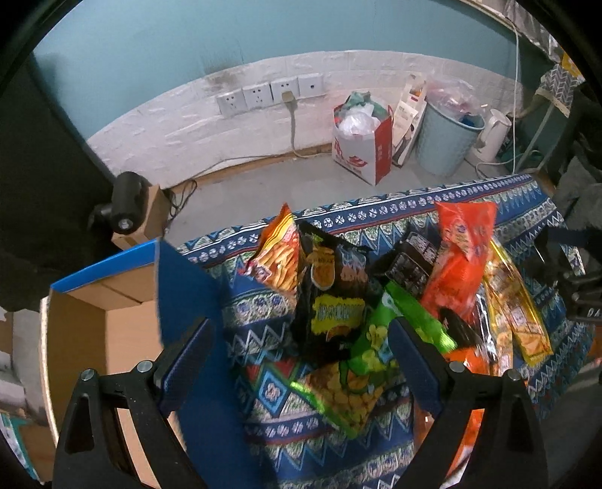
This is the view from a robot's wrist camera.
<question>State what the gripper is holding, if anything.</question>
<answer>Nothing</answer>
<question>Of the green bag at [376, 345] and the spot at [235, 381], which one is farther from the camera? Answer in JSON.</question>
<answer>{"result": "spot at [235, 381]"}</answer>
<question>Between the black bag at [331, 297] and the pale blue bin at [448, 139], what's closest to the camera? Answer in JSON.</question>
<answer>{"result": "black bag"}</answer>
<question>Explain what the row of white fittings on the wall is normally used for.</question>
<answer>They are used to plug in and power electrical devices.</answer>
<question>How far is the tall orange-red bag at [458, 263] from the spot at [396, 429]? (in centimetres) Answer in JSON.</question>
<answer>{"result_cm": 17.6}</answer>
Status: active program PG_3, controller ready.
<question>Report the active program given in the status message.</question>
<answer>The active program is PG_3.</answer>
<question>Kindly provide the distance between the green bag at [376, 345] and the spot at [387, 314]. (in centimetres) Answer in JSON.</question>
<answer>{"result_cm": 2.7}</answer>
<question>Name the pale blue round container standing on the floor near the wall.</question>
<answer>A waste bin</answer>
